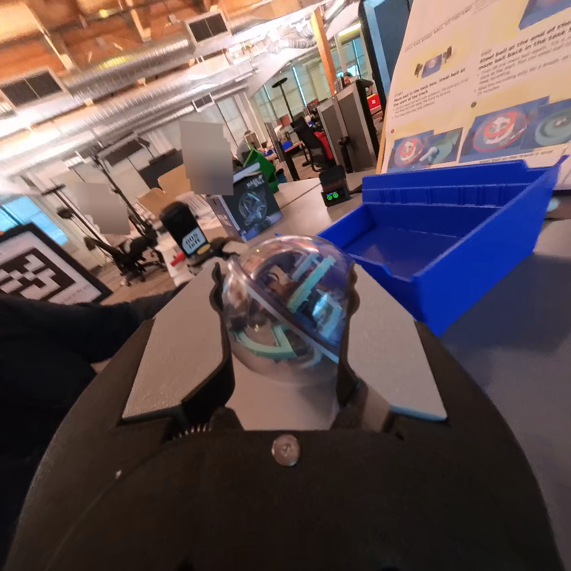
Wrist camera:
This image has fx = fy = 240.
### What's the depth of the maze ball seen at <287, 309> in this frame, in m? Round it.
0.15 m

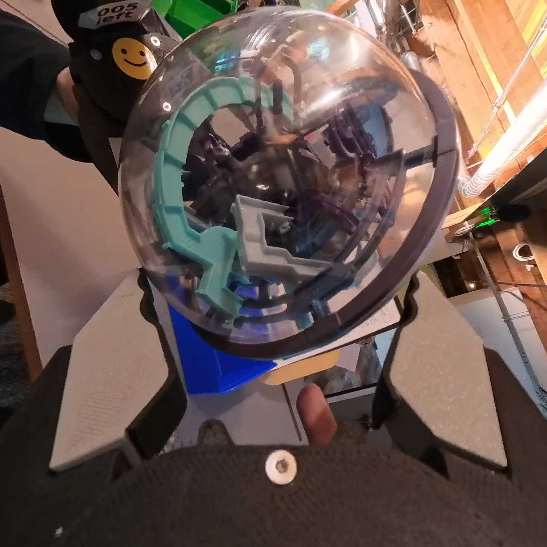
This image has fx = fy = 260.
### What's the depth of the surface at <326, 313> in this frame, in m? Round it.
0.09 m

